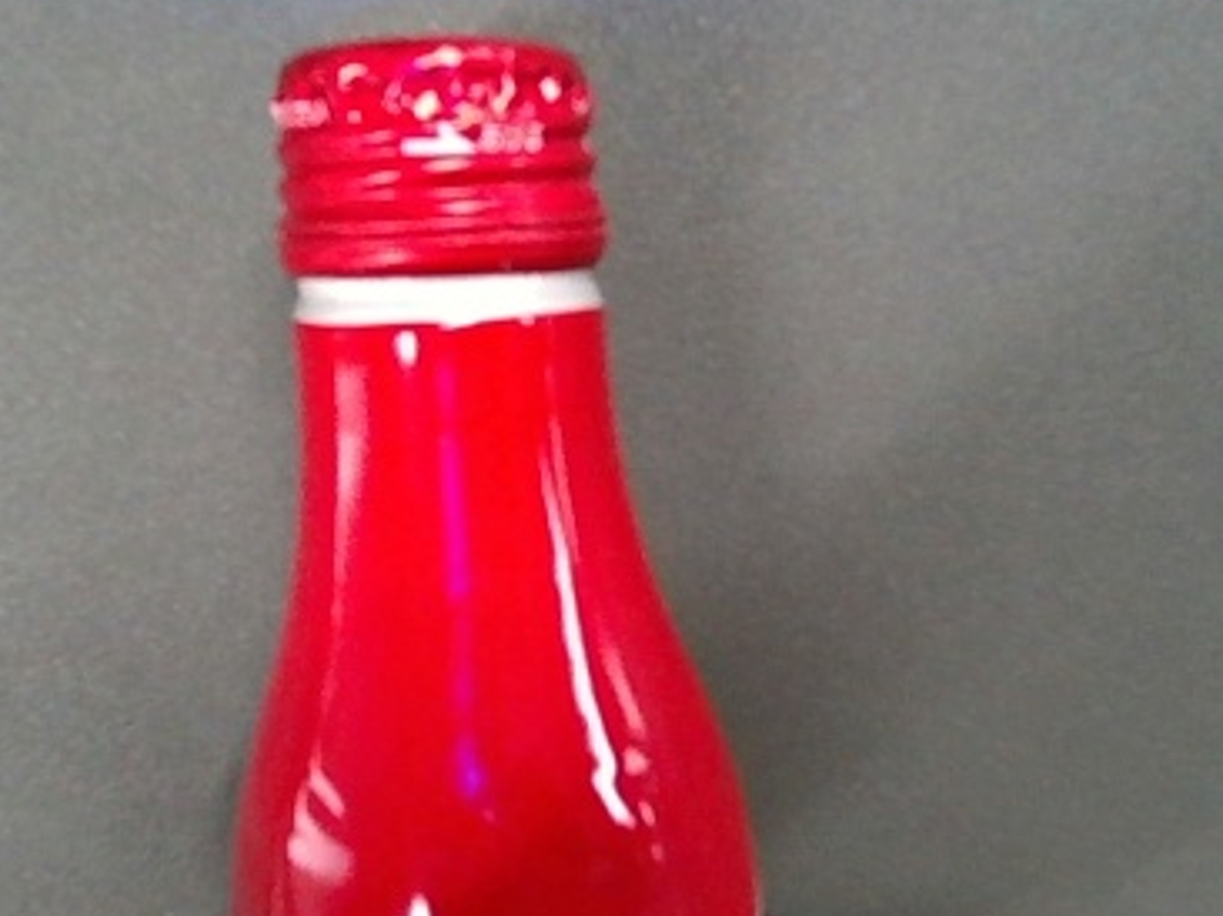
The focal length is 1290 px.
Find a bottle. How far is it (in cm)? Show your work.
Position in the image: (496, 897)
Endpoints: (272, 688), (696, 688)
Span in pixels = 696 − 272 = 424 px
Physical span ≈ 3.5 cm
Depth = focal length × physical span ÷ span in pixels = 1290 × 3.5 ÷ 424 = 10.6 cm
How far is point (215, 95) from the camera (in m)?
0.128
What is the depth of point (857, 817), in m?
0.151
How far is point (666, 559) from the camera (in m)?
0.143
